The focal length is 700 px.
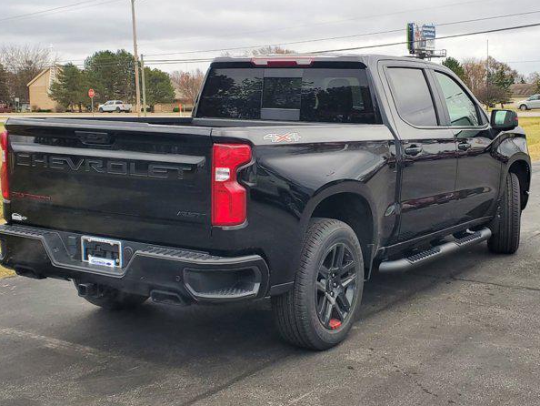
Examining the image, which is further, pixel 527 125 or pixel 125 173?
pixel 527 125

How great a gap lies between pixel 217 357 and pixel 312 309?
669 millimetres

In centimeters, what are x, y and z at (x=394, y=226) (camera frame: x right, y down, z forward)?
(90, 17, 508)

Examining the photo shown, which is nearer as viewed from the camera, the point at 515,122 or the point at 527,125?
the point at 515,122

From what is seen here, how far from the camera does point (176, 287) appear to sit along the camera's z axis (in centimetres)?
374

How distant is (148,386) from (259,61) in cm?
276

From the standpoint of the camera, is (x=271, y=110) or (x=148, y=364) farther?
(x=271, y=110)

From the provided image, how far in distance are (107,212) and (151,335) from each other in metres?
1.12

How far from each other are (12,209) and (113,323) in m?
1.12

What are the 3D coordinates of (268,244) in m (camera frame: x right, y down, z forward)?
(-0.01, 0.23, 3.90)

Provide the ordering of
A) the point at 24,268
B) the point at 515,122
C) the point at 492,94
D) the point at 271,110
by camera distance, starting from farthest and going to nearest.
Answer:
the point at 492,94 > the point at 515,122 > the point at 271,110 > the point at 24,268

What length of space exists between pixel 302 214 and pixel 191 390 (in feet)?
3.84

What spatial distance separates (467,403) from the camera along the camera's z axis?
3.61 meters

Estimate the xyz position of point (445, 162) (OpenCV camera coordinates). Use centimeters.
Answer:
(141, -33, 562)

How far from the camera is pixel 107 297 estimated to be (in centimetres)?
518

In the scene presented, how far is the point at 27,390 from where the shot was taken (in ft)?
12.5

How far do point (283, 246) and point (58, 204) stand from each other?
54.7 inches

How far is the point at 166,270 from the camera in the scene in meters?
3.75

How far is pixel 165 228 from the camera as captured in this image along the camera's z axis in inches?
151

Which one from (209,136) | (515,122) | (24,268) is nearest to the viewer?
(209,136)

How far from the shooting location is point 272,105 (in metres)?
5.52

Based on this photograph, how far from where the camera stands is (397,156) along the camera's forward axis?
196 inches

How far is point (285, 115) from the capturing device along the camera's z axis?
5460 mm
